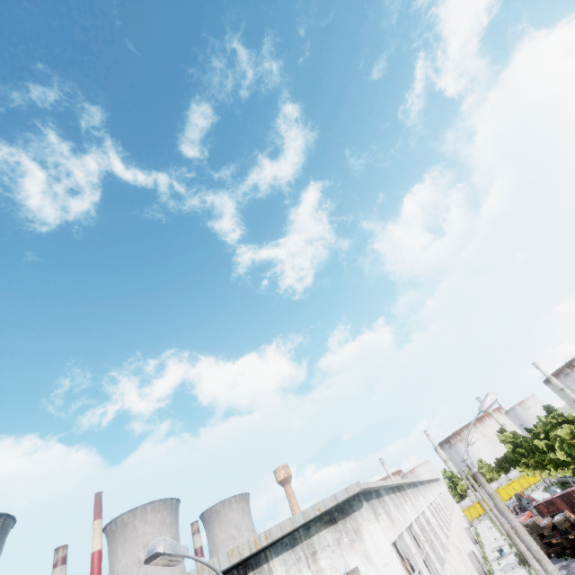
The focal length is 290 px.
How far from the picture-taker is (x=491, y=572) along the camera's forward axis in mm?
32625

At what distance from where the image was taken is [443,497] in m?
47.0

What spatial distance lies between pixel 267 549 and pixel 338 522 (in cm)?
346

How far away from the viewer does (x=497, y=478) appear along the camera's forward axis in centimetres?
7825

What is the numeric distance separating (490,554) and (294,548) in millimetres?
46015

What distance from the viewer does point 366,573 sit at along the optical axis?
34.9ft

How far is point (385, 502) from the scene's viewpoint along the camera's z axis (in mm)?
14641

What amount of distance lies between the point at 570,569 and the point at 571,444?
1224cm

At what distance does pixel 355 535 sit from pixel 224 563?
5847 millimetres

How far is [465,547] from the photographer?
3052 cm

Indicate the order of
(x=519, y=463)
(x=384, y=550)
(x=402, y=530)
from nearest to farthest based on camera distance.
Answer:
(x=384, y=550) < (x=402, y=530) < (x=519, y=463)

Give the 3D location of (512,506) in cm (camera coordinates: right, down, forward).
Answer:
(3721, 3617, 4753)

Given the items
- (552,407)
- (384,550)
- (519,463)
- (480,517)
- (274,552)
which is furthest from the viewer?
(480,517)

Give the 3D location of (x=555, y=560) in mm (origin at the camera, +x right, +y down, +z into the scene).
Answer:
(25142, 25563, 26953)

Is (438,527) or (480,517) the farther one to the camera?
(480,517)

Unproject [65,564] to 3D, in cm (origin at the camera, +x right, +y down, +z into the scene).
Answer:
(-5897, 7351, 7625)

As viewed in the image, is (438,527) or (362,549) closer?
(362,549)

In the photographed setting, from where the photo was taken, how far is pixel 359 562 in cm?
1087

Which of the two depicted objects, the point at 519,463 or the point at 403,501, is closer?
the point at 403,501

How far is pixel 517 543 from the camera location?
19.8 m

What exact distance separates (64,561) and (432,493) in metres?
99.6

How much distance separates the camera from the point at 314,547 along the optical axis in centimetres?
1170

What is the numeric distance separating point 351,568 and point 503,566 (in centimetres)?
3749
